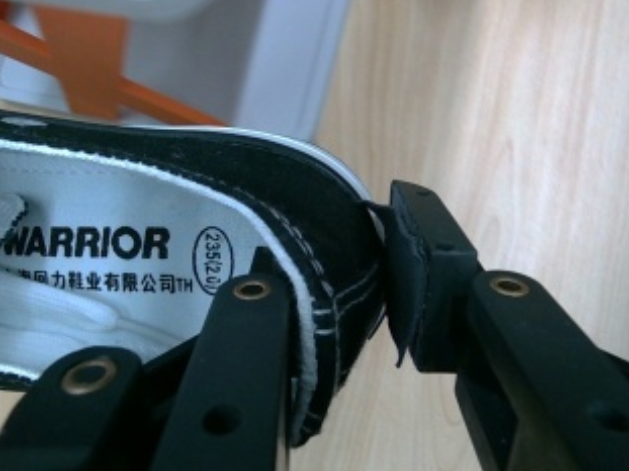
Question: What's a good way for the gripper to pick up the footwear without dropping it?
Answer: Pinch the heel wall firmly and lift steadily.

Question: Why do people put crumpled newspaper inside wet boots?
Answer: The paper soaks up moisture and helps the boots keep their shape as they dry.

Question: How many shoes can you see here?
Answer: There is one shoe in view.

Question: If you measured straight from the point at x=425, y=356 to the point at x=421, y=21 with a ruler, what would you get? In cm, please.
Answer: Approx. 26.5 centimetres

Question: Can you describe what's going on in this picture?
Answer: A black gripper is grasping the heel of a dark canvas shoe with a pale insole and white laces. Below it is a light wood-grain surface, and a pale grey and orange plastic object sits near the top left.

